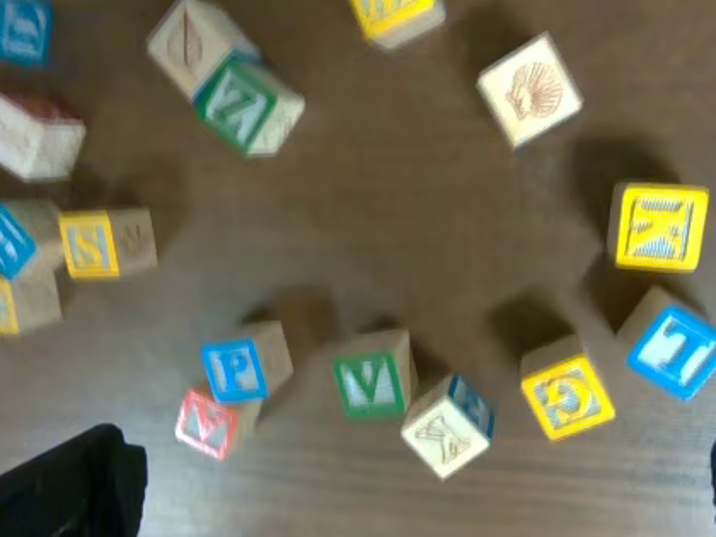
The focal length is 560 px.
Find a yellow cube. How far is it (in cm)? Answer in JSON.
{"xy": [657, 213], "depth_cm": 21.2}
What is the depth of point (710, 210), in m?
0.24
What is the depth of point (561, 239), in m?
0.25
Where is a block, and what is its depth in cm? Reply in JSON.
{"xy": [449, 423], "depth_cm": 25.0}
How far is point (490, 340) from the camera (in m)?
0.27
